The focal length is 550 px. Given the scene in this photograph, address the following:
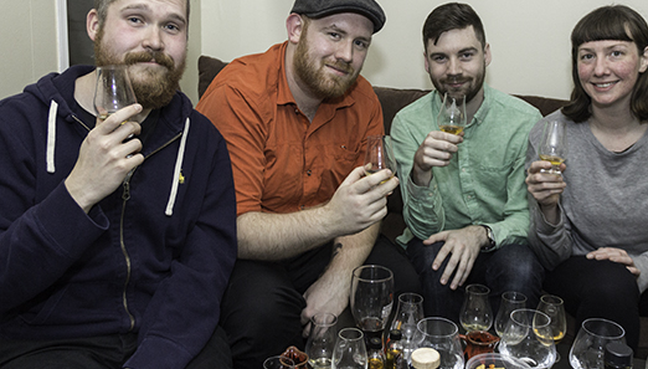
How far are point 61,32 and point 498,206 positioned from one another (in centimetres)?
201

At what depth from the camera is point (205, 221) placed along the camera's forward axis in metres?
1.64

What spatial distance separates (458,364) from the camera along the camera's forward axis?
4.10ft

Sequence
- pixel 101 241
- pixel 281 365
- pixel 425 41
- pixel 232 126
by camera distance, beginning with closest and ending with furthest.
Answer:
pixel 281 365 < pixel 101 241 < pixel 232 126 < pixel 425 41

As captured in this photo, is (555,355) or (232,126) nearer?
(555,355)

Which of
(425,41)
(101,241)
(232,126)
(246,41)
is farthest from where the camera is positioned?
(246,41)

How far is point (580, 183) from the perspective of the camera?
6.64 feet

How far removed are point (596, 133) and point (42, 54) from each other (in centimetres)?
226

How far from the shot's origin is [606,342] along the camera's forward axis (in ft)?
4.06

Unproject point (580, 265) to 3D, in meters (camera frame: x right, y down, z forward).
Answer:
(0.92, 0.29, 1.94)

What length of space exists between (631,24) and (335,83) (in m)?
1.08

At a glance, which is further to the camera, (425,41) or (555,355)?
(425,41)

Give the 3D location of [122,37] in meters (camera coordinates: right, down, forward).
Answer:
(-0.55, -0.40, 1.54)

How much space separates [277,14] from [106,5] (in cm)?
169

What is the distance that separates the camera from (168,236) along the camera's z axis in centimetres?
160

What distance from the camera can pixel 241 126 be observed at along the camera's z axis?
1946 mm

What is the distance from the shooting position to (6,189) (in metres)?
1.37

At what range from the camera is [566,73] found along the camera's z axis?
270 cm

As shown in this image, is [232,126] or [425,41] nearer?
[232,126]

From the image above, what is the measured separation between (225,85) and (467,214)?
3.54ft

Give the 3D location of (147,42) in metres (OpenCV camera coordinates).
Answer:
(-0.48, -0.39, 1.55)

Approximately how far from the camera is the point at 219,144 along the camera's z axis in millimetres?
1726

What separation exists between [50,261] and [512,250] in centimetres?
153
